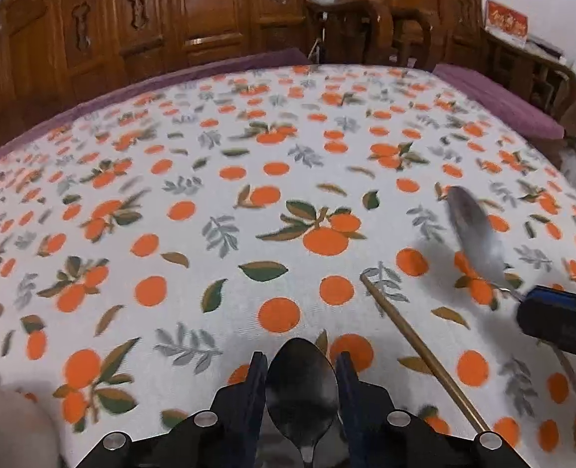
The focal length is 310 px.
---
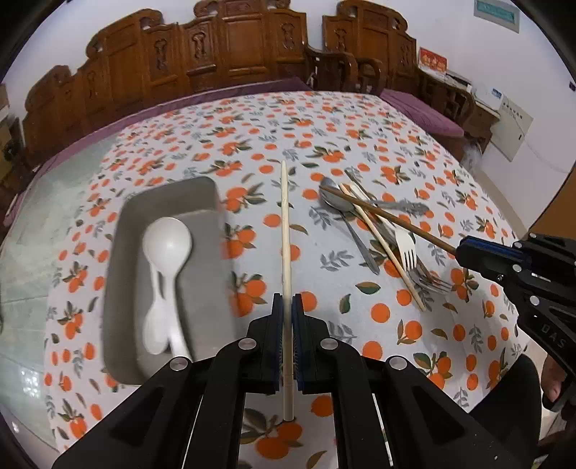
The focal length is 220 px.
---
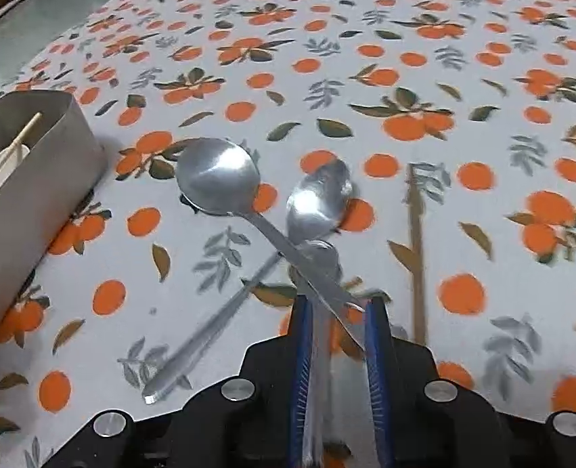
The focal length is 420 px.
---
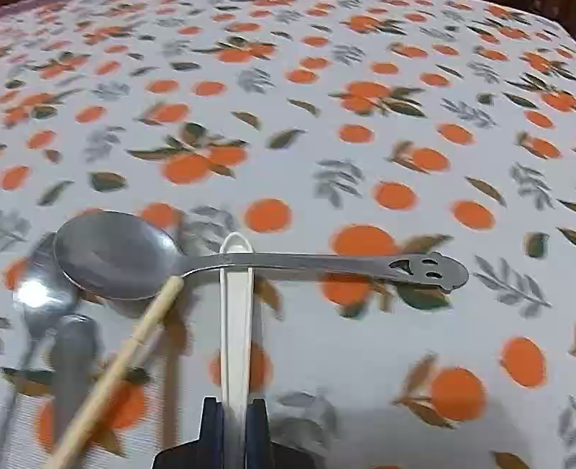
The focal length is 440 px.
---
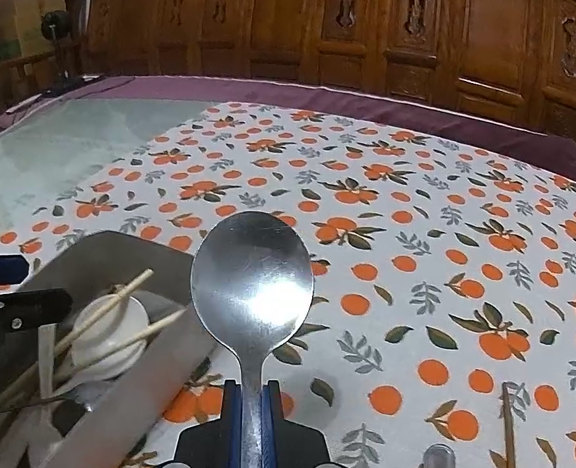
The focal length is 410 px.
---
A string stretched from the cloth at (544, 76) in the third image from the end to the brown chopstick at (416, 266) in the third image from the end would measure 20.3 centimeters.
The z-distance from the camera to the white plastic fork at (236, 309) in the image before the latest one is 15.6 centimeters.
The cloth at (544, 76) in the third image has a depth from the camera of 25.5 centimeters.
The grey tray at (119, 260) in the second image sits 18.3 centimeters from the camera.
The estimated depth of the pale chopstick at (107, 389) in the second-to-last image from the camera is 13.8 centimeters.
